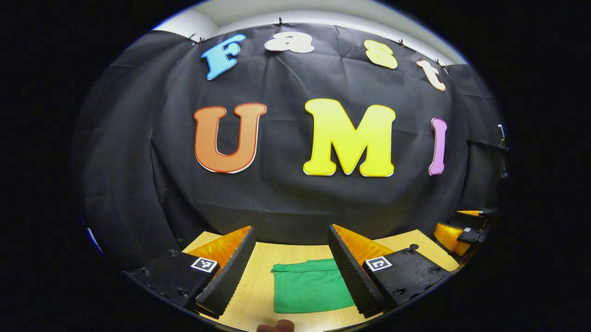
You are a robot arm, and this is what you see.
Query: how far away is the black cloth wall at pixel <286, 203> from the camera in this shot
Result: 0.504 meters.
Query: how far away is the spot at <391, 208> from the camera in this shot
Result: 0.500 meters.
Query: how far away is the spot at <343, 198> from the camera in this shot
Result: 0.492 meters.
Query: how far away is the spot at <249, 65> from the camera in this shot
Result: 0.458 meters.
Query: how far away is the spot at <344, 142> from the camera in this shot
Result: 0.473 meters.
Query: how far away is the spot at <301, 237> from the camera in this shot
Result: 0.525 meters.
